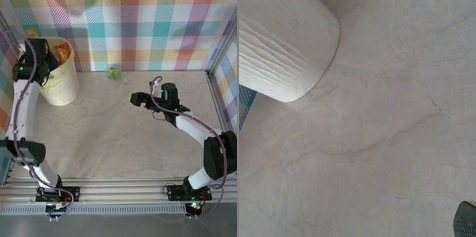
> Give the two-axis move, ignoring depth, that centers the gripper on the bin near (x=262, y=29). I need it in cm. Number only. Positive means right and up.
[-9.2, +1.4]
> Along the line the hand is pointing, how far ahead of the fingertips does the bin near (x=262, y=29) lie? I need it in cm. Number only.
36.1
